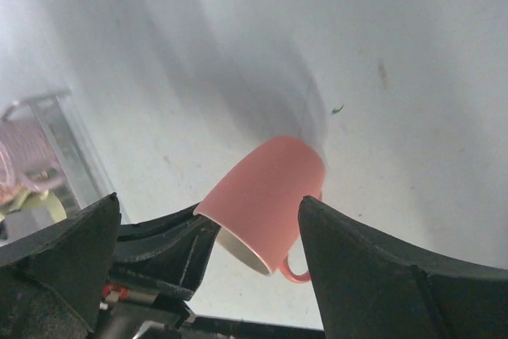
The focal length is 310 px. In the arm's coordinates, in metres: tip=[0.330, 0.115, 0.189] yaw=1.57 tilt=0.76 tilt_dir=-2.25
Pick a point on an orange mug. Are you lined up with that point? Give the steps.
Orange mug: pixel (252, 201)
Where the gripper would land if lowered vertically: (328, 115)
Error right in the image ~ -0.016 m
Error up in the image ~ -0.045 m
Image right, in the arm's axes = (cos(yaw), sin(yaw)) = (cos(1.57), sin(1.57)) = (0.001, 1.000)
Image up, in the arm's axes = (-sin(yaw), cos(yaw)) = (-1.000, 0.001)
Move = error right * image right + error up * image up = -0.016 * (0.001, 1.000) + (-0.045) * (-1.000, 0.001) = (0.045, -0.016) m
Target = tip + move = (0.330, 0.115) + (0.045, -0.016) = (0.375, 0.099) m
Length of the move = sqrt(0.045**2 + (-0.016)**2) = 0.048 m
Lined up (within 0.02 m)? 0.048 >= 0.02, so no
